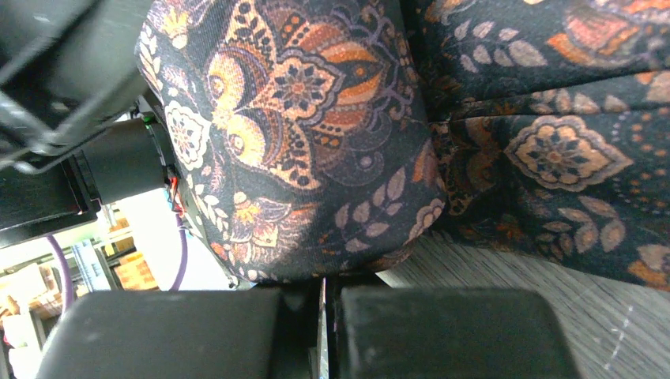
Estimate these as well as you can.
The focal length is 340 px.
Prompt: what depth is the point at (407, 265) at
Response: 12.2cm from the camera.

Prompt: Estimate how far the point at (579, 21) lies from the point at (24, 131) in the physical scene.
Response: About 15.3cm apart.

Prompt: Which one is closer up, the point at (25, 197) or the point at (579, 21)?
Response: It looks like the point at (579, 21) is nearer.

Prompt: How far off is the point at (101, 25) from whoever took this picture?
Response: About 10.8cm.

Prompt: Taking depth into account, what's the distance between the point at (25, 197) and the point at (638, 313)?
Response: Just about 29.2cm.

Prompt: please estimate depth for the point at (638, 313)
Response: The camera is 7.2cm from the point at (638, 313).

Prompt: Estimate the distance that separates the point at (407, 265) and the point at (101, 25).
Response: Just about 12.9cm.

